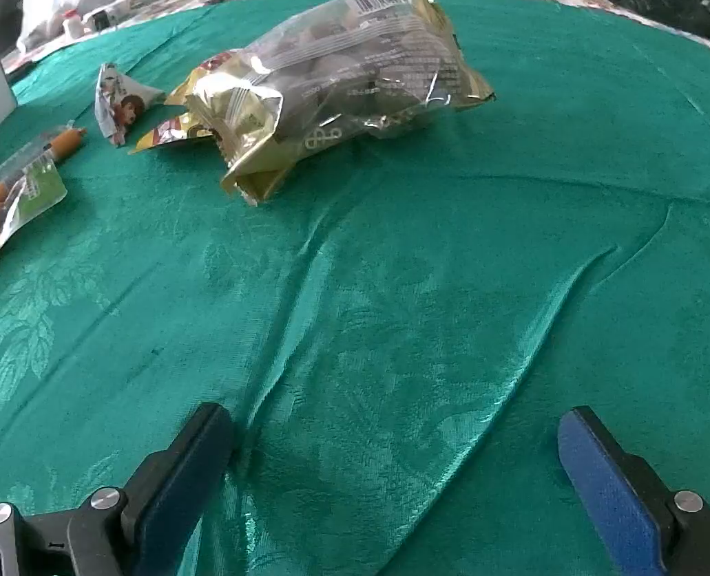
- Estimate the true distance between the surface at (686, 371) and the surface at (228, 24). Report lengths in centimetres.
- 46.8 cm
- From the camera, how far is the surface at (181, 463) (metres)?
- 0.083 m
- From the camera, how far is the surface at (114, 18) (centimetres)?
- 80.9 cm
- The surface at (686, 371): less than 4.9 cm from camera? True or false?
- false
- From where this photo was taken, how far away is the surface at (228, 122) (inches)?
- 6.9 in
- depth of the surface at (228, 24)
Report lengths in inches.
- 14.5 in
